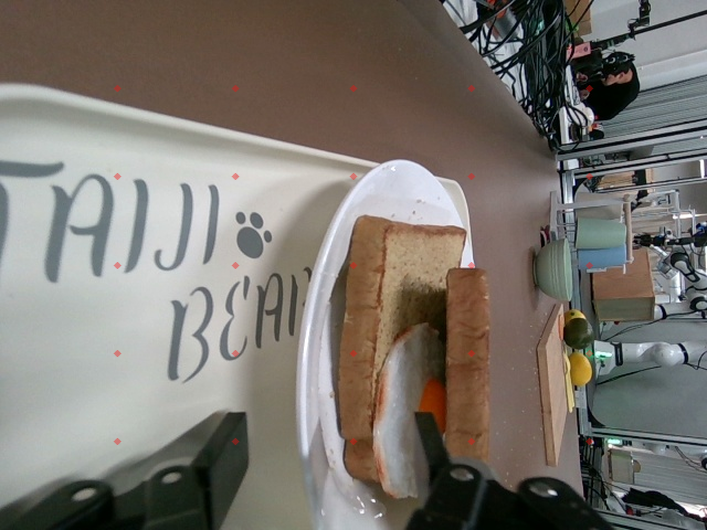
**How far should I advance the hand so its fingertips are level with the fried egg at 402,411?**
4.7 centimeters.

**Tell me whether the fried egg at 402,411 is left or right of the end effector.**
Right.

